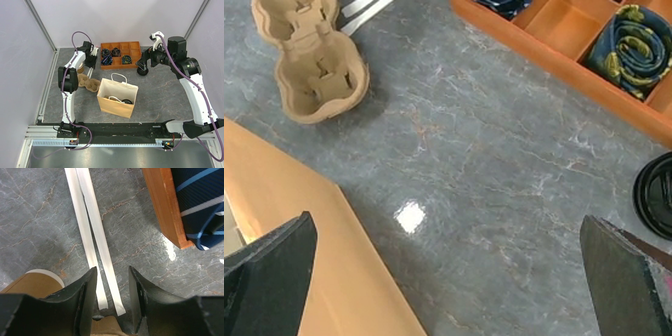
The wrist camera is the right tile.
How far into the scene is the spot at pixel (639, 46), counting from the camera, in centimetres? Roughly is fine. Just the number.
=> 49
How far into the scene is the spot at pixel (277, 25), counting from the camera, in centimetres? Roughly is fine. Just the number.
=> 60
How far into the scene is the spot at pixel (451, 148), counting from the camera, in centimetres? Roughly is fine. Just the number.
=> 55
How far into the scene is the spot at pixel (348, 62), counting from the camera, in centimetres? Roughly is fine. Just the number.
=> 55
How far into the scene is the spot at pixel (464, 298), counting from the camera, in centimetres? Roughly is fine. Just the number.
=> 50
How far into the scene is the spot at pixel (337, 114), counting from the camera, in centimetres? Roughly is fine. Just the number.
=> 54
